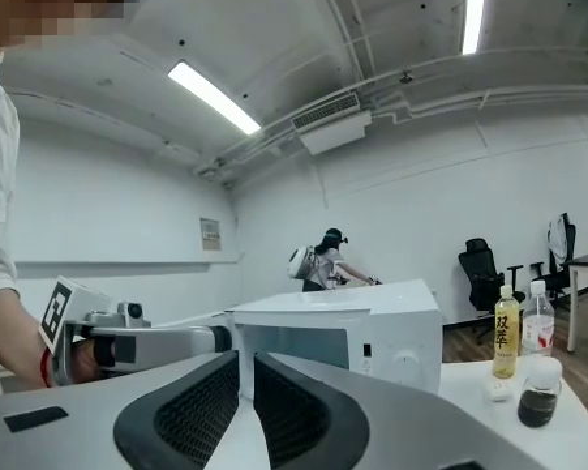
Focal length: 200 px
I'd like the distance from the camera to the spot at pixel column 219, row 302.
2.83 meters
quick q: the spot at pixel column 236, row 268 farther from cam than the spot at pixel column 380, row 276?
Yes
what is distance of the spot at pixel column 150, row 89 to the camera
1.57 meters
